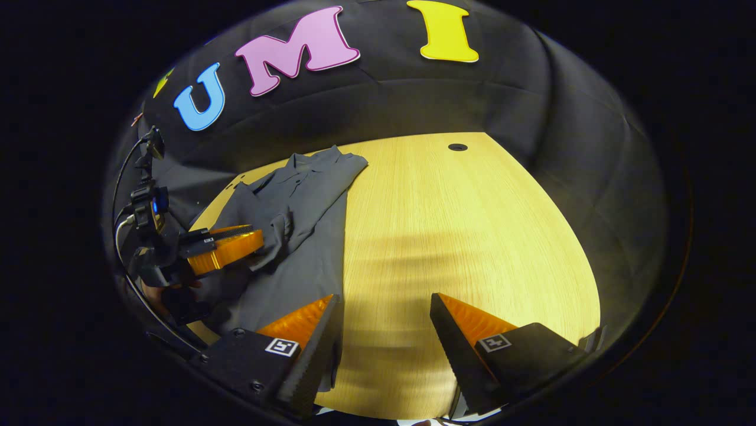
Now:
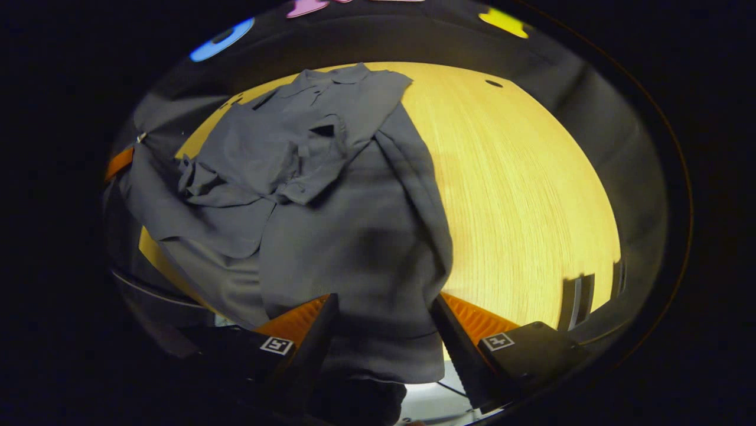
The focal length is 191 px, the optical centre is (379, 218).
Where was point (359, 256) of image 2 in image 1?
hidden
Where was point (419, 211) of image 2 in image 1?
hidden
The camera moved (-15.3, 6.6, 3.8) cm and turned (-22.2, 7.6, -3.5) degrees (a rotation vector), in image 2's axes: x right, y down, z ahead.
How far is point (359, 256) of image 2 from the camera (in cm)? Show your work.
In image 1: hidden, so can't triangulate
Estimated depth ≈ 15.2 cm
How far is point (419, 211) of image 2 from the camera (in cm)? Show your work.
In image 1: hidden, so can't triangulate
Estimated depth ≈ 16.3 cm
